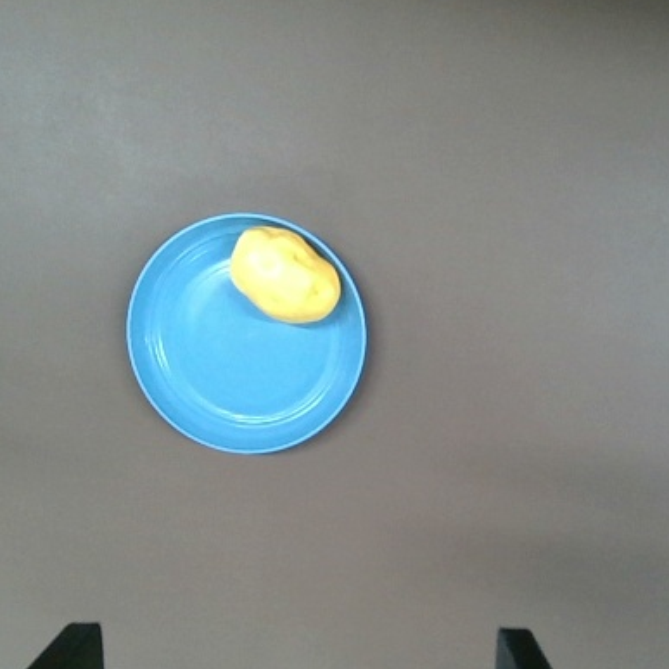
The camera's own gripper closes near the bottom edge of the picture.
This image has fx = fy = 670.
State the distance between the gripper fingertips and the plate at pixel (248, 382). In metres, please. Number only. 0.42
